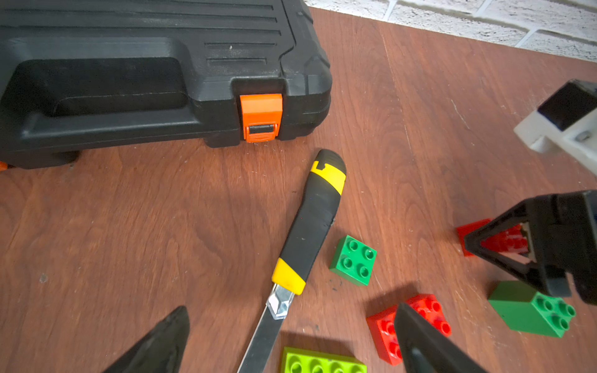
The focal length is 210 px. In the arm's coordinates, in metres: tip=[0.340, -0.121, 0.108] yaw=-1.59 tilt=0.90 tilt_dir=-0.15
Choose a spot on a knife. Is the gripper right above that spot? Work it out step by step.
Knife: pixel (317, 220)
Spot straight below the gripper: (277, 301)
Error right in the picture ~ 0.036 m
Error up in the picture ~ 0.065 m
Picture right, in the arm's axes = (cos(yaw), sin(yaw)) = (cos(-1.59), sin(-1.59)) = (-0.019, -1.000)
Picture up, in the arm's axes = (-sin(yaw), cos(yaw)) = (1.000, -0.019)
Move = error right * picture right + error up * picture up = 0.036 * (-0.019, -1.000) + 0.065 * (1.000, -0.019) = (0.064, -0.037) m
Goal = tip + move = (0.340, -0.121) + (0.064, -0.037) = (0.404, -0.158) m
Distance to move = sqrt(0.064**2 + (-0.037)**2) = 0.074 m
Lined up (within 0.02 m)? 0.074 >= 0.02, so no
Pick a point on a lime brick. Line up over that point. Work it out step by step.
Lime brick: pixel (323, 361)
Spot straight below the gripper: (277, 301)
Error right in the picture ~ 0.036 m
Error up in the picture ~ -0.038 m
Picture right, in the arm's axes = (cos(yaw), sin(yaw)) = (cos(-1.59), sin(-1.59)) = (-0.019, -1.000)
Picture up, in the arm's axes = (-sin(yaw), cos(yaw)) = (1.000, -0.019)
Move = error right * picture right + error up * picture up = 0.036 * (-0.019, -1.000) + (-0.038) * (1.000, -0.019) = (-0.039, -0.035) m
Goal = tip + move = (0.340, -0.121) + (-0.039, -0.035) = (0.301, -0.156) m
Distance to move = sqrt((-0.039)**2 + (-0.035)**2) = 0.052 m
Lined up before moving (within 0.02 m)? 0.052 >= 0.02, so no
